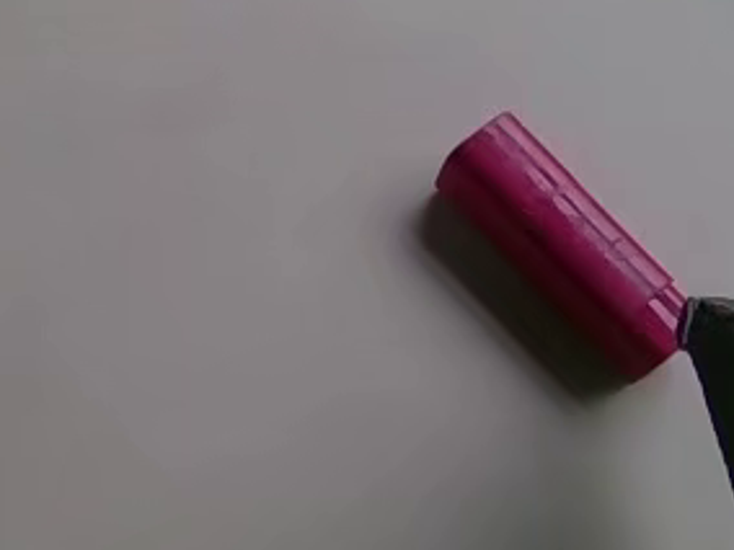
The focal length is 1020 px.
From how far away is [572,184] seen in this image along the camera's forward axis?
12.4 cm

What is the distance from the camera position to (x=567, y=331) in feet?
0.419

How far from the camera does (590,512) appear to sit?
11.7 cm

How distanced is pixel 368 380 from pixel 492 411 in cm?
1.4

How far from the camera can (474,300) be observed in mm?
128

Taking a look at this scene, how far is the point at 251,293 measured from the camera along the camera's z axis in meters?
0.122

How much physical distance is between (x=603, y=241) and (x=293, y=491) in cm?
4.5

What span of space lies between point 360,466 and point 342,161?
40mm

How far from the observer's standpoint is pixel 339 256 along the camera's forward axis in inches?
5.00

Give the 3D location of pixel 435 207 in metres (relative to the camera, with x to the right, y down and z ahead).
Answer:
(0.008, -0.008, 0.132)

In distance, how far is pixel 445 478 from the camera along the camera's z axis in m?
0.116

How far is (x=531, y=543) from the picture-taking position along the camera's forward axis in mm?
113

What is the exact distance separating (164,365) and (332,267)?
0.081ft

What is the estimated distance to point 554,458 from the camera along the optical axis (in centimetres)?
12.0

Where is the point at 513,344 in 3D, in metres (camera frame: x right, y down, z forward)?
(0.017, 0.008, 0.126)

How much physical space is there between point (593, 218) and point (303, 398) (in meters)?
0.039

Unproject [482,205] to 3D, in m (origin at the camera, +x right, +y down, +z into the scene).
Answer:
(0.013, -0.008, 0.125)
